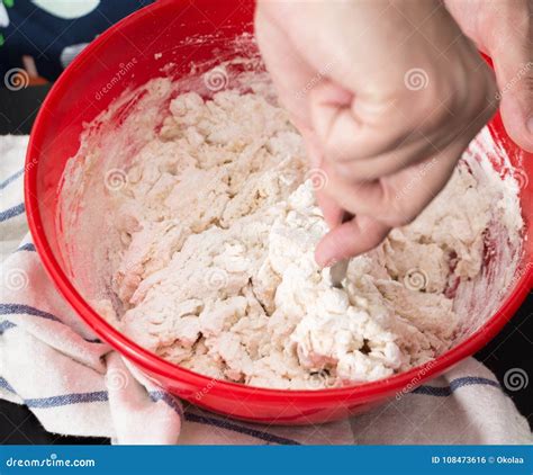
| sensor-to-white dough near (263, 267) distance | 567 millimetres |
